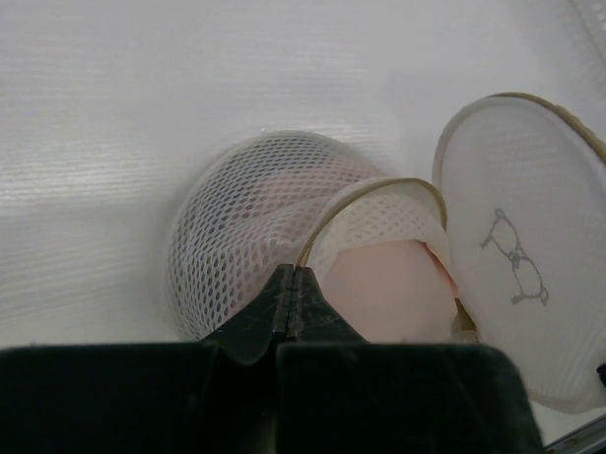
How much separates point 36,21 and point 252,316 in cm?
21.2

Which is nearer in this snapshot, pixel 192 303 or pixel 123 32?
pixel 192 303

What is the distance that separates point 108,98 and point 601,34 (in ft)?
1.383

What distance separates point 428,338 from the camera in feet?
0.667

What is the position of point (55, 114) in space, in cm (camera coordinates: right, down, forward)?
(-13.3, -6.0, 20.8)

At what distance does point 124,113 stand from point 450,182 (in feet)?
0.630

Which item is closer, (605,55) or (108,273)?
(108,273)

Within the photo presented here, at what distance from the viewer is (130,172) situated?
0.223m

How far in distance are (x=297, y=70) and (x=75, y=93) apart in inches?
5.22

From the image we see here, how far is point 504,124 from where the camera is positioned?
180 mm

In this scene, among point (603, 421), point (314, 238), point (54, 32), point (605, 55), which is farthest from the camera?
point (603, 421)

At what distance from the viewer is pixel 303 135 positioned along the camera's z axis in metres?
0.244

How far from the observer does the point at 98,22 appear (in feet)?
0.699

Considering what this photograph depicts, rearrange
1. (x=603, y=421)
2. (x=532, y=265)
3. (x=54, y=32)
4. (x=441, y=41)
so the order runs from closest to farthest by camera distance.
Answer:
(x=532, y=265)
(x=54, y=32)
(x=441, y=41)
(x=603, y=421)

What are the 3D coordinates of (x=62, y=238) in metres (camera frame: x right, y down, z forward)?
(-0.132, 0.007, 0.212)

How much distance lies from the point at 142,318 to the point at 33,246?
0.227 feet

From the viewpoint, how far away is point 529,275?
0.617 ft

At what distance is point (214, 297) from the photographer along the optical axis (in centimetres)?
17.6

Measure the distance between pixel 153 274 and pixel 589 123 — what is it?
418 millimetres

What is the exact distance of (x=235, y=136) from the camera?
24.5 centimetres

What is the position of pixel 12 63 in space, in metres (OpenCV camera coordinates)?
(-0.149, -0.084, 0.200)

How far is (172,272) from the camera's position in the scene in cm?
20.4

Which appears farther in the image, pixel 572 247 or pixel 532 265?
pixel 532 265
